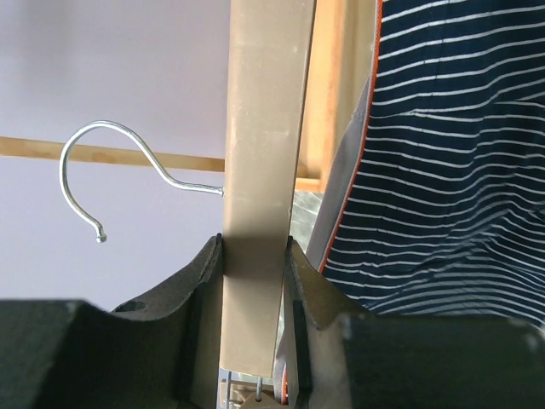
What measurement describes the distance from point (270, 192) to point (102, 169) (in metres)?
0.455

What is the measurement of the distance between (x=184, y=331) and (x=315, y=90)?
45.8 centimetres

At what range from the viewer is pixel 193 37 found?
550mm

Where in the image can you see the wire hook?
(64,166)

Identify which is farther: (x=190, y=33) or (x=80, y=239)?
(x=190, y=33)

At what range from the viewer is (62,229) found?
47.9cm

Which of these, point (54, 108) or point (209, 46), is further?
point (209, 46)

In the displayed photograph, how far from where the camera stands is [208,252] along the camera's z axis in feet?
0.400

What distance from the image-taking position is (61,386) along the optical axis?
0.035m

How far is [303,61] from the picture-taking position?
0.110 m

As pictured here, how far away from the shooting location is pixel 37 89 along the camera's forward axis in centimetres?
44.8

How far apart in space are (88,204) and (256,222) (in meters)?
0.451

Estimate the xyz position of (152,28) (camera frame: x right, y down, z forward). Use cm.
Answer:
(-18.6, -27.8, 51.6)

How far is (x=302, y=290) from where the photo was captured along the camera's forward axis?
0.288 feet

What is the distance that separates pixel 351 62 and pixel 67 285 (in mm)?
499

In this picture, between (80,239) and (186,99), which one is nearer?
(80,239)

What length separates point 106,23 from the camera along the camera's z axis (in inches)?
18.97

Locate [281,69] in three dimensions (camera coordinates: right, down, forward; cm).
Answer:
(0.3, -4.6, 11.1)
